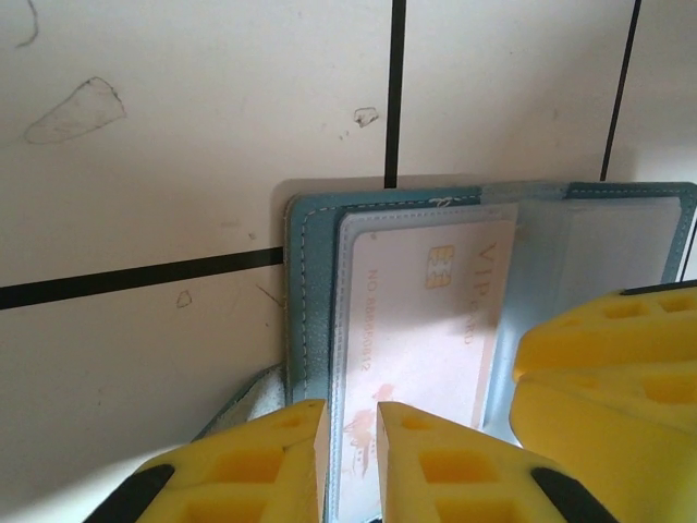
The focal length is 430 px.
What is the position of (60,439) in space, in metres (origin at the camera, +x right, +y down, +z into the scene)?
(-0.055, 0.034, 0.083)

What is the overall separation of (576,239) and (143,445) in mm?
133

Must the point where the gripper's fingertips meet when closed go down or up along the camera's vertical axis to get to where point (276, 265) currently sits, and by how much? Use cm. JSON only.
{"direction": "up", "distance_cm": 3.4}

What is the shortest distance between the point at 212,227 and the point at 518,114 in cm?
9.4

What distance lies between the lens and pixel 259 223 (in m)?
0.092

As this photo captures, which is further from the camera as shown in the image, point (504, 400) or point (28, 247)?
point (504, 400)

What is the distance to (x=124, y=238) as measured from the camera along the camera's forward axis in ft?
0.259

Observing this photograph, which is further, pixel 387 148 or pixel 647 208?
pixel 647 208

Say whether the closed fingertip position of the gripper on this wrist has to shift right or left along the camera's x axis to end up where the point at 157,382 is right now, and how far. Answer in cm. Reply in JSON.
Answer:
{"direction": "left", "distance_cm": 4.1}

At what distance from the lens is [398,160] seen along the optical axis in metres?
0.107

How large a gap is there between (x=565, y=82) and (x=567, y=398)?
10.0 centimetres

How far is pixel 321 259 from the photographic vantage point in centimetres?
9.7

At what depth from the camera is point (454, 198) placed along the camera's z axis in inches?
4.46

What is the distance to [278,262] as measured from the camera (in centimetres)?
9.7

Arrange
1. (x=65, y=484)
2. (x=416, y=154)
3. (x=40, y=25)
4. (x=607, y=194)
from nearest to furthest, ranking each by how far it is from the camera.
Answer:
(x=40, y=25)
(x=65, y=484)
(x=416, y=154)
(x=607, y=194)

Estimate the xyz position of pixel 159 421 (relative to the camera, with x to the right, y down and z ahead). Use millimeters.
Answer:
(-40, 34, 92)

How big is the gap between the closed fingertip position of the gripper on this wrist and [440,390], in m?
0.045

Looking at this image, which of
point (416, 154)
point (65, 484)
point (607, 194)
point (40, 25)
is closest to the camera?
point (40, 25)

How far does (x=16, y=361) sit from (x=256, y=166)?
56 mm

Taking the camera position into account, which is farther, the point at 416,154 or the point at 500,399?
the point at 500,399

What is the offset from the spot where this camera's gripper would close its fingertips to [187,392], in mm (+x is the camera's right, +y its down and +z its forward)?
(-36, -6, 0)

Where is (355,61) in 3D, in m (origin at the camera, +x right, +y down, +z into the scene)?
(0.002, -0.044, 0.094)

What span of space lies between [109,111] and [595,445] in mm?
105

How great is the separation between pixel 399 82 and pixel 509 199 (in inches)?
1.91

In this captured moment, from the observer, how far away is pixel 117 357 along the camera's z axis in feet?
0.276

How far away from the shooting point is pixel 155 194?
79 mm

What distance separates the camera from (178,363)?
91 mm
